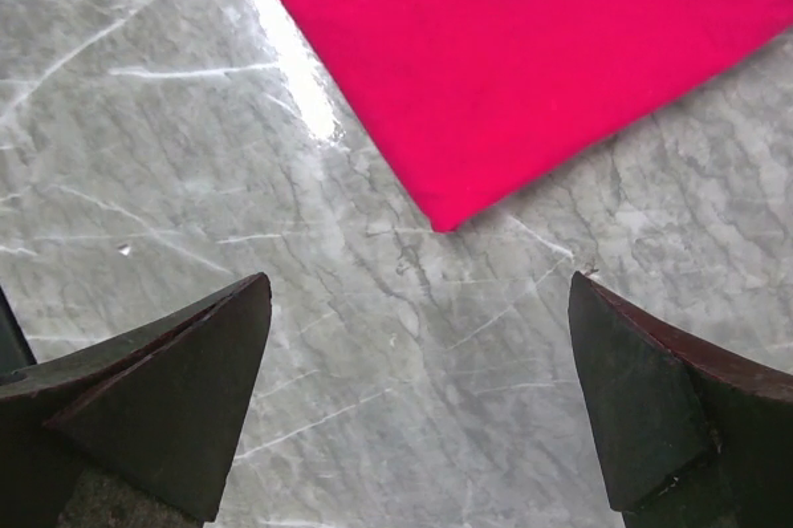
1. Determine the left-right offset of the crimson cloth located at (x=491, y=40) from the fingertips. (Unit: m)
right 0.027 m
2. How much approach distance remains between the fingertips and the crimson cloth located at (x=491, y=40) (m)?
approx. 0.105 m
